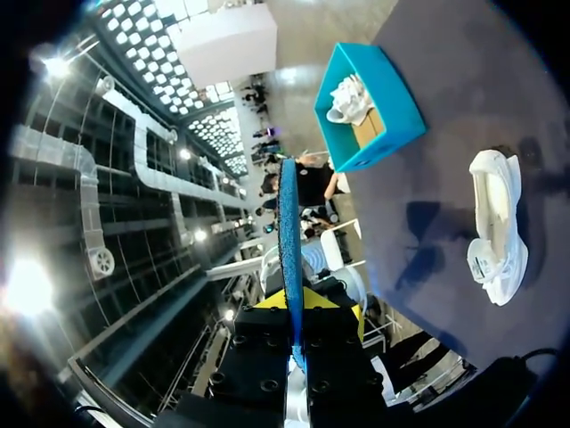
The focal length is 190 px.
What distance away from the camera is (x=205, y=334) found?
5054 millimetres

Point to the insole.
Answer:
[288,222]

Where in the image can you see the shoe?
[497, 222]

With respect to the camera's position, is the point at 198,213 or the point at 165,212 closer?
the point at 165,212

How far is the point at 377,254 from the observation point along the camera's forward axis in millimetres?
812

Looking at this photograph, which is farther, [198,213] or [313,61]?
[198,213]

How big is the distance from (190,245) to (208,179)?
2.85m

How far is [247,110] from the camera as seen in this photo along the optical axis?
6357 millimetres

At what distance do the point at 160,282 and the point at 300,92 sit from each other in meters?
6.27

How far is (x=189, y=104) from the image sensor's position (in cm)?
543.3

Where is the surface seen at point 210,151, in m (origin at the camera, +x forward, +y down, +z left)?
(7.082, -2.928, 3.734)

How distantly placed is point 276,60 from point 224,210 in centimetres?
607.7

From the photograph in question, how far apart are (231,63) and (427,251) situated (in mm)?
6373

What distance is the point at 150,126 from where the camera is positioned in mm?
4372

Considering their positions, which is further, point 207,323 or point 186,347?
point 207,323

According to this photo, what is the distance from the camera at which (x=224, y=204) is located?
24.148ft

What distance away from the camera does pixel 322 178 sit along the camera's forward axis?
1.78 metres

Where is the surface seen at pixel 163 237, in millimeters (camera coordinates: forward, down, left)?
(4879, 586, 4291)

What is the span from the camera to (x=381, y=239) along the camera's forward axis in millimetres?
738
